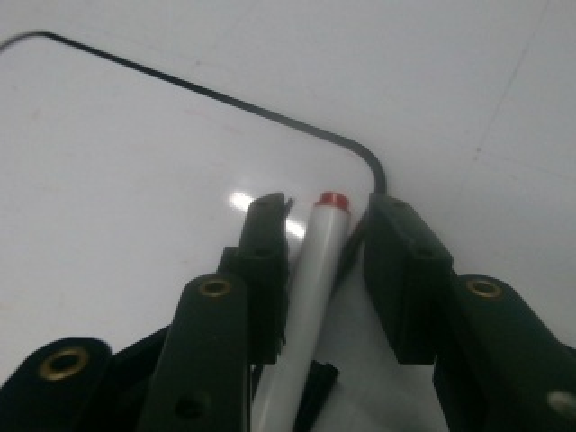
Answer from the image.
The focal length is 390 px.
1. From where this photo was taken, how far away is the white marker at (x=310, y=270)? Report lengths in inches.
3.5 inches
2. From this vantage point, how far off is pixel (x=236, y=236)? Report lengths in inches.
4.7 inches
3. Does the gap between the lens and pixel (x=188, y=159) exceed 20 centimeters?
nope
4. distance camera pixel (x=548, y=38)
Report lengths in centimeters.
14.7 centimeters
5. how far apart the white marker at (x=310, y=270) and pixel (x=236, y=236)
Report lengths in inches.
1.5 inches
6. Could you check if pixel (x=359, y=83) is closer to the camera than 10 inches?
yep
